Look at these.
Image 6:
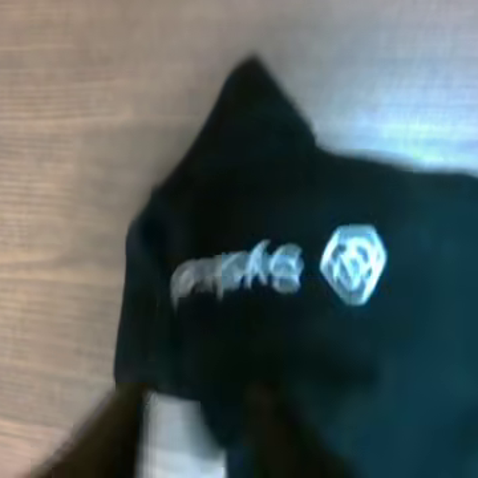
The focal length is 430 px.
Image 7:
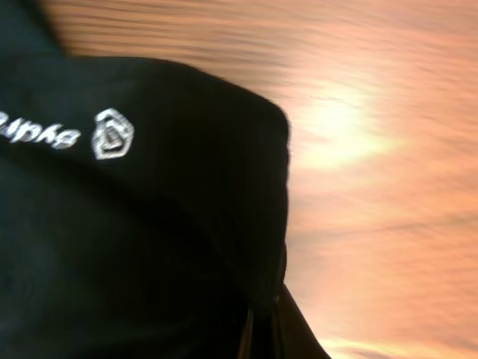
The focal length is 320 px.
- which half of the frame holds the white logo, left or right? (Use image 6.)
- Right
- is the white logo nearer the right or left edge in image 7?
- Left
